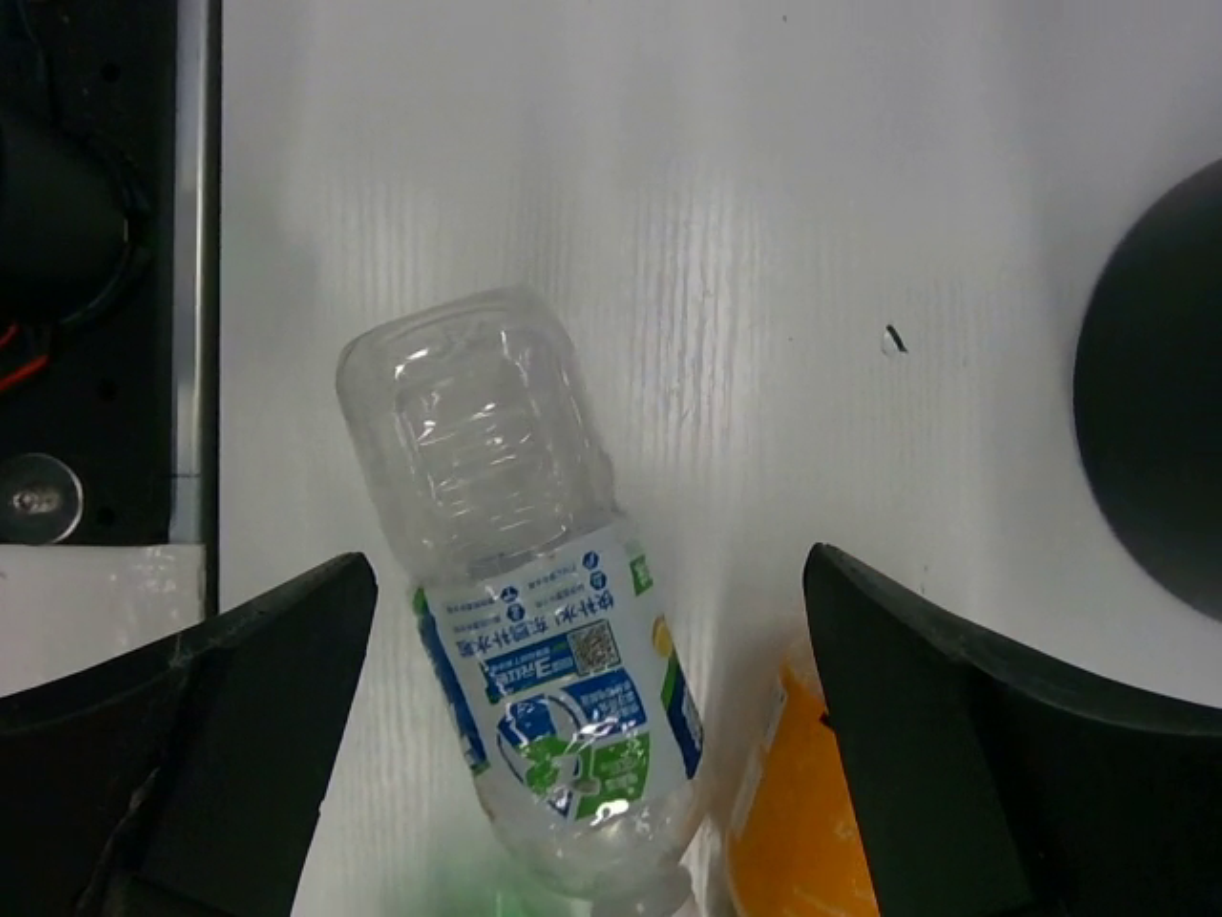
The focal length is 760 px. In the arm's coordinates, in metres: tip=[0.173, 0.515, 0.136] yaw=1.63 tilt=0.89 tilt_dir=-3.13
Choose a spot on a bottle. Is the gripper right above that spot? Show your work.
Bottle: at (545, 635)
Going straight down, the gripper lands at: (584, 542)
Error right in the picture ≈ -0.010 m
Error up in the picture ≈ -0.023 m
Picture right, in the arm's axes = (cos(yaw), sin(yaw)) = (cos(1.63), sin(1.63)) = (-0.059, 0.998)
Picture up, in the arm's axes = (-sin(yaw), cos(yaw)) = (-0.998, -0.059)
Move = error right × picture right + error up × picture up = -0.010 × (-0.059, 0.998) + (-0.023) × (-0.998, -0.059) = (0.024, -0.009) m
Target = tip + move = (0.173, 0.515) + (0.024, -0.009) = (0.197, 0.506) m
Distance to move = √(0.024² + (-0.009)²) = 0.026 m
Lined up (within 0.02 m)? 0.026 ≥ 0.02, so no
